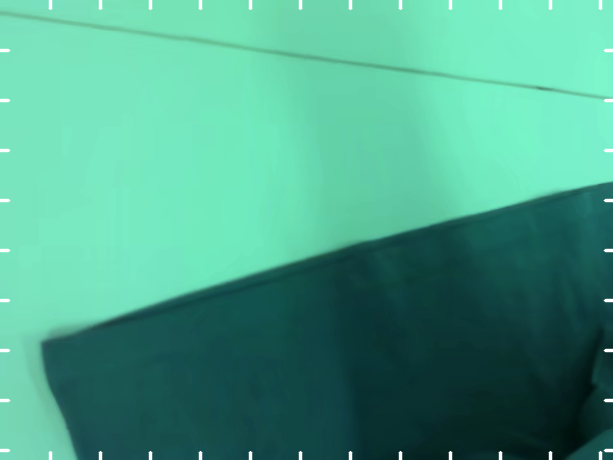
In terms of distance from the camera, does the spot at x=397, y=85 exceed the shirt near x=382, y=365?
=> Yes.
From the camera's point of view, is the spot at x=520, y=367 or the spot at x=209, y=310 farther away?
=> spot at x=520, y=367
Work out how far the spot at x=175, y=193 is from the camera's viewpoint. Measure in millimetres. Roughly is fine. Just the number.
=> 305
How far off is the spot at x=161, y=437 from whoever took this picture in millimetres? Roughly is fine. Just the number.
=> 259
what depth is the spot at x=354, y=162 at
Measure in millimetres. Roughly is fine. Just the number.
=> 362
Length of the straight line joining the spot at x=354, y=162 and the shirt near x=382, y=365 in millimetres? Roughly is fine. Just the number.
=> 125
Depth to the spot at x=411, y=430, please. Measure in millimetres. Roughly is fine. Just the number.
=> 314
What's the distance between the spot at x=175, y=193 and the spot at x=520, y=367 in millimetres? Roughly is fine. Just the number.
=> 230
